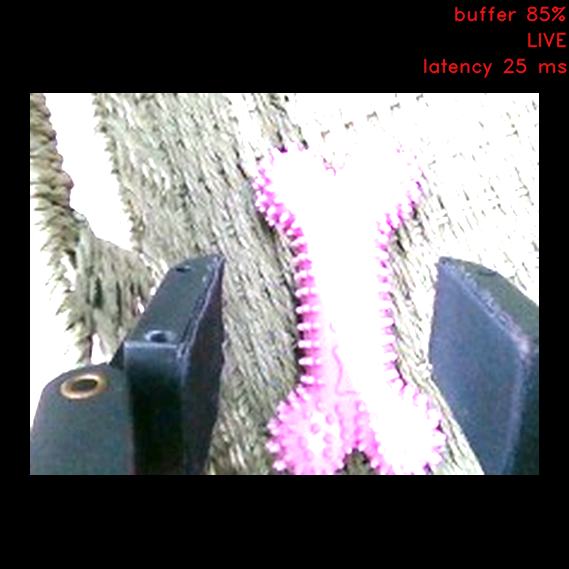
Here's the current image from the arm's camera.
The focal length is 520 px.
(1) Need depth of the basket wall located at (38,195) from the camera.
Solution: The camera is 3.9 in from the basket wall located at (38,195).
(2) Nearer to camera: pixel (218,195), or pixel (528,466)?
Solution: pixel (528,466)
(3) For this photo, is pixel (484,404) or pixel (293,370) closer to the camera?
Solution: Closer: pixel (484,404)
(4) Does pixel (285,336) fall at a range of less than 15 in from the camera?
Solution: yes
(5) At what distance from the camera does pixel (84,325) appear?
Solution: Roughly 3.8 in from the viewpoint.
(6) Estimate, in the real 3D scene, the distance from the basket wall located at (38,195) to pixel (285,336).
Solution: Roughly 4.8 in in a straight line.
